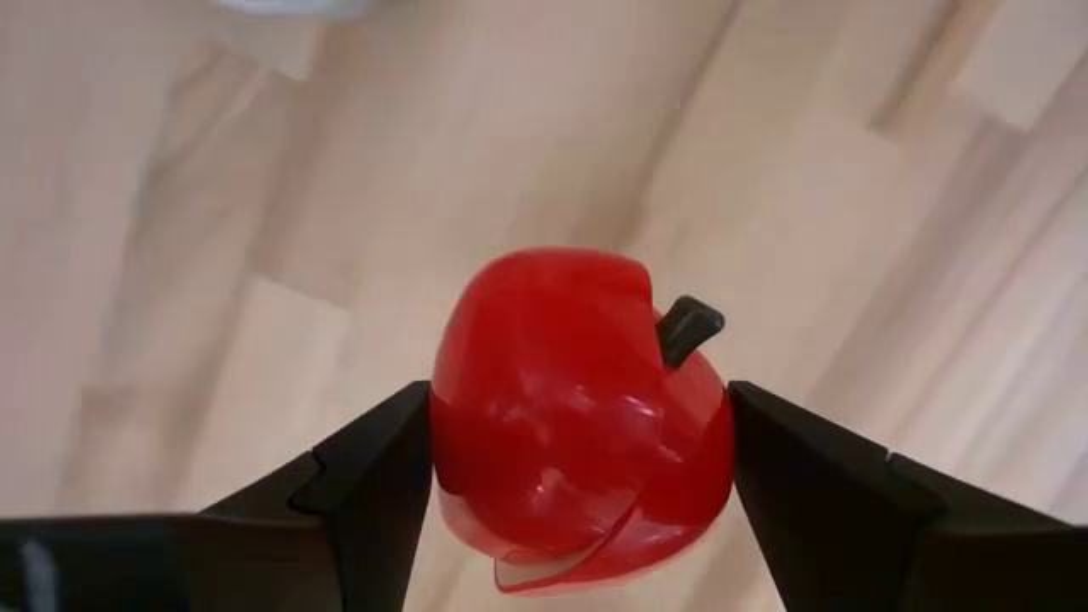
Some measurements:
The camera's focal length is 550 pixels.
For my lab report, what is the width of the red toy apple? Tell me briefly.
5 cm wide.
